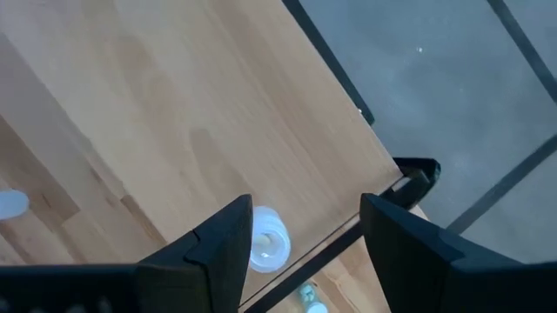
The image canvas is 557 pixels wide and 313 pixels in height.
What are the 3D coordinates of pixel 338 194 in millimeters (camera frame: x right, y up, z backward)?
(47, -32, -246)

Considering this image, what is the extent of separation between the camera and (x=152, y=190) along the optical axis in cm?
22.6

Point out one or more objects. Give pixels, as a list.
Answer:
- small white bottle (266, 238)

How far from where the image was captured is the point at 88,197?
356mm

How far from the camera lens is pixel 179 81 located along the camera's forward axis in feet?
0.757

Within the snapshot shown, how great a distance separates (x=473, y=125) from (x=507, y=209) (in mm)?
450

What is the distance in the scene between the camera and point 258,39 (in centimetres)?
24.1

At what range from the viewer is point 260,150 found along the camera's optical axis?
239mm

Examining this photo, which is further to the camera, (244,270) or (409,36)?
(409,36)

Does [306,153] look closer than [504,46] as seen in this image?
Yes

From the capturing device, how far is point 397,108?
1272mm

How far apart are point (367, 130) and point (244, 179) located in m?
0.116

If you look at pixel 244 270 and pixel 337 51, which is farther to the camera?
pixel 337 51

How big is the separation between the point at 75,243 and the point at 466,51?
63.59 inches

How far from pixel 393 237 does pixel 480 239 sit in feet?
5.252

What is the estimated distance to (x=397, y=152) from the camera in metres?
1.274

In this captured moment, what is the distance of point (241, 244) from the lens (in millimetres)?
86

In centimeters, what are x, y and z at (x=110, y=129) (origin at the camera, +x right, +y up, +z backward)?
(-13.8, 2.2, -22.2)
